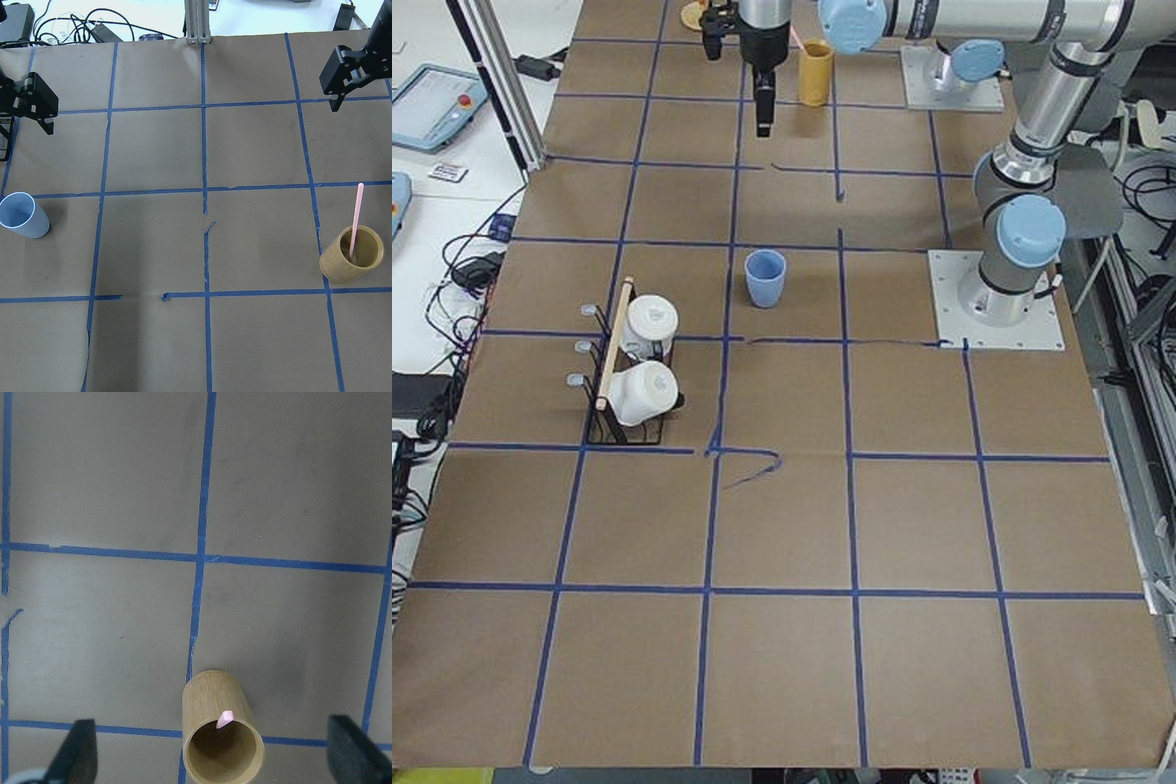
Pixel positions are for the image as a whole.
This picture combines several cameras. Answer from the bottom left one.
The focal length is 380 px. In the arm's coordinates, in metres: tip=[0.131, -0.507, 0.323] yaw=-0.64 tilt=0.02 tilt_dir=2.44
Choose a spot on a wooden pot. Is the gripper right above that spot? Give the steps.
Wooden pot: at (224, 744)
Going straight down, the gripper lands at: (196, 609)
Gap right in the image ≈ 0.029 m
Gap up in the image ≈ -0.153 m
Image right, in the arm's axes = (cos(yaw), sin(yaw)) = (cos(-0.64), sin(-0.64)) = (0.802, -0.597)
Image up, in the arm's axes = (-sin(yaw), cos(yaw)) = (0.597, 0.802)
Move = gap right * image right + gap up * image up = 0.029 * (0.802, -0.597) + (-0.153) * (0.597, 0.802) = (-0.068, -0.140) m
Target = tip + move = (0.131, -0.507) + (-0.068, -0.140) = (0.063, -0.647) m
Distance to move = sqrt((-0.068)^2 + (-0.140)^2) = 0.156 m
Lined up (within 0.02 m)? 0.156 >= 0.02, so no
